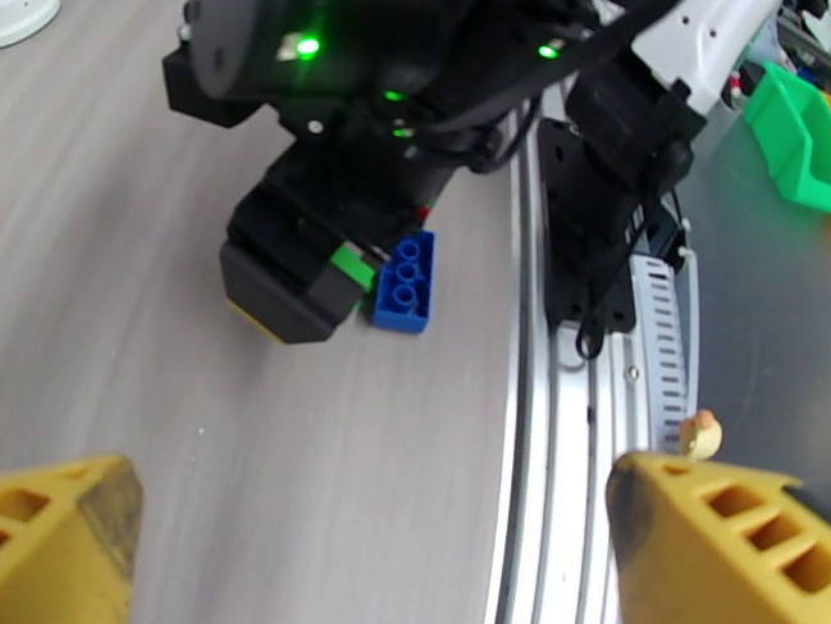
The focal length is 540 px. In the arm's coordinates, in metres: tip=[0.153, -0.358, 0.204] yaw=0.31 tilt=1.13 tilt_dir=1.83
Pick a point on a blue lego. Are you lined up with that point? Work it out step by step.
Blue lego: pixel (400, 306)
Going straight down, the gripper lands at: (325, 549)
Offset right in the picture ≈ 0.038 m
Offset up in the picture ≈ 0.139 m
Picture right, in the arm's axes = (cos(yaw), sin(yaw)) = (cos(0.31), sin(0.31)) = (0.952, 0.305)
Picture up, in the arm's axes = (-sin(yaw), cos(yaw)) = (-0.305, 0.952)
Move = offset right × picture right + offset up × picture up = 0.038 × (0.952, 0.305) + 0.139 × (-0.305, 0.952) = (-0.006, 0.144) m
New position = tip + move = (0.153, -0.358) + (-0.006, 0.144) = (0.147, -0.214) m
Distance to move = √((-0.006)² + 0.144²) = 0.144 m
Lined up (within 0.02 m)? 0.144 ≥ 0.02, so no
